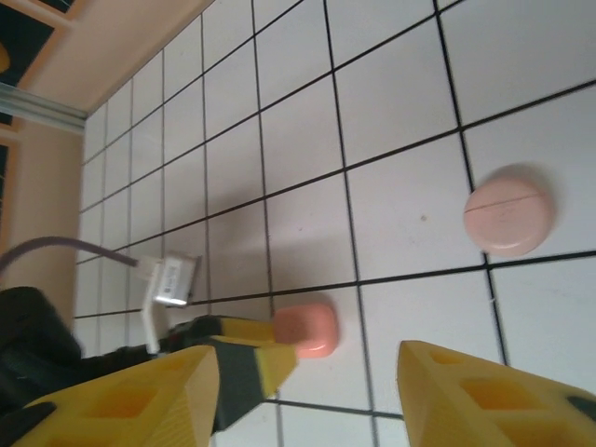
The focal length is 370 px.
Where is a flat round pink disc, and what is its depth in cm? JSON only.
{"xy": [508, 211], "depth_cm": 22.0}
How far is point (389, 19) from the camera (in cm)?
31.4
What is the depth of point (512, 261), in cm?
23.4
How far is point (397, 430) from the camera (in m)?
0.27
